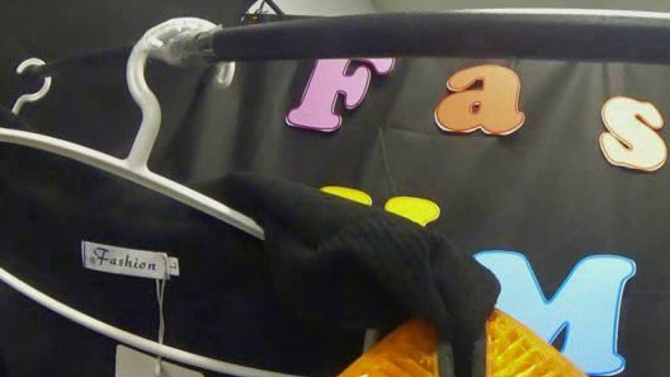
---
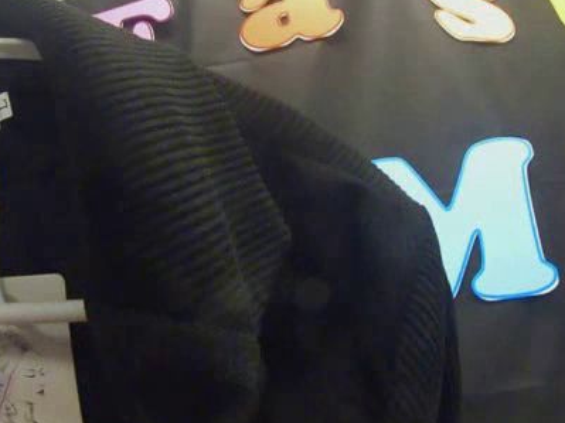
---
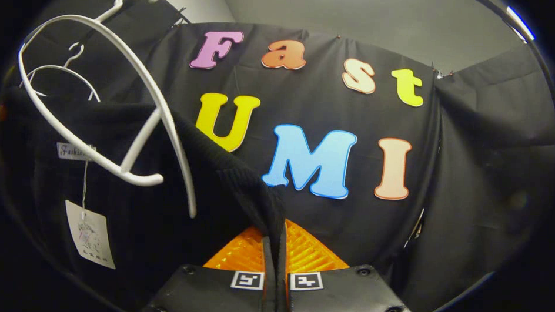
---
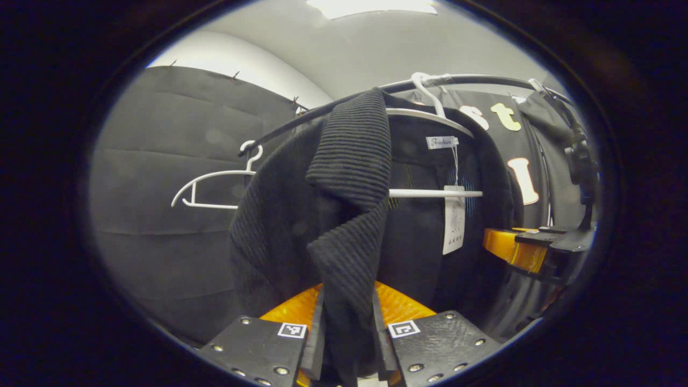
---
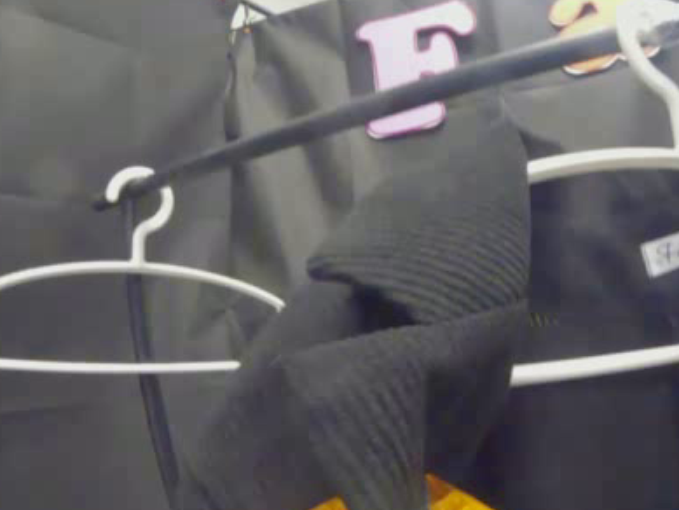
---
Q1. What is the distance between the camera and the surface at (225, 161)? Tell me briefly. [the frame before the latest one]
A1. Close to 0.771 m.

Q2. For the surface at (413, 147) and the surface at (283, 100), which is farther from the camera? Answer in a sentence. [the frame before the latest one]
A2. I'd go with the surface at (283, 100).

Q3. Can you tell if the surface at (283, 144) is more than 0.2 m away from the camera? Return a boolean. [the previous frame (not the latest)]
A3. False

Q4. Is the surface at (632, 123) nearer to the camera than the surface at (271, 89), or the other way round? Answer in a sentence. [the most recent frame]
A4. The surface at (632, 123) is nearer the lens.

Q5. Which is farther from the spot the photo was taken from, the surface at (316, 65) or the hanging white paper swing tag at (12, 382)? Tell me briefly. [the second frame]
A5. the surface at (316, 65)

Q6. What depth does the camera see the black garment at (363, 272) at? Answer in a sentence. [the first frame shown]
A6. I'd estimate 0.140 m.

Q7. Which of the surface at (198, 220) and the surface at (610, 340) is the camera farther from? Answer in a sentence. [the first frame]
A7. The surface at (610, 340) is more distant.

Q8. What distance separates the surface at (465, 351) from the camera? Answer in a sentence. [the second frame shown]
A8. The depth is 0.696 m.

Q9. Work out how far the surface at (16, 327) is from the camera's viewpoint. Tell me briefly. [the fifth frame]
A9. About 0.856 m.

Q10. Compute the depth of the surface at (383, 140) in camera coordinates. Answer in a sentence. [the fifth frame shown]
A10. That's 1.194 m.

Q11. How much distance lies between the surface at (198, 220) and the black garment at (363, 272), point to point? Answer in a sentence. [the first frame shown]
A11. That's roughly 0.101 m.

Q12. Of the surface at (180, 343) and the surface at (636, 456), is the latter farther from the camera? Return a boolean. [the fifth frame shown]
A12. False

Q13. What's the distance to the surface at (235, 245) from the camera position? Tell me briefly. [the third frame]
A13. 0.104 m.

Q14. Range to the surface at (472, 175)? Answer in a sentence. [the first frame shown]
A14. The camera is 0.864 m from the surface at (472, 175).

